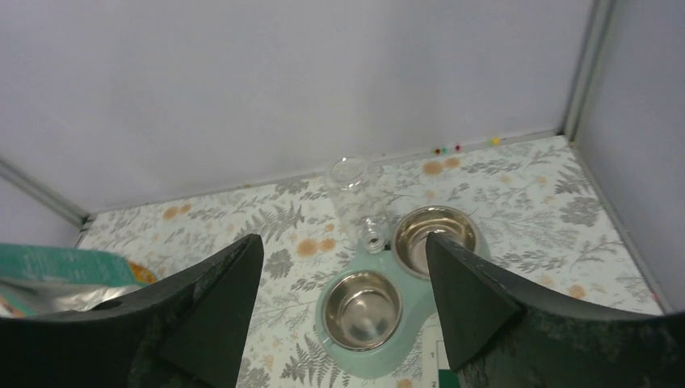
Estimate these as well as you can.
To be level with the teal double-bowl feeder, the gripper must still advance 0.14 m.
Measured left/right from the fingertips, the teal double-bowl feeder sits 0.05 m to the right.
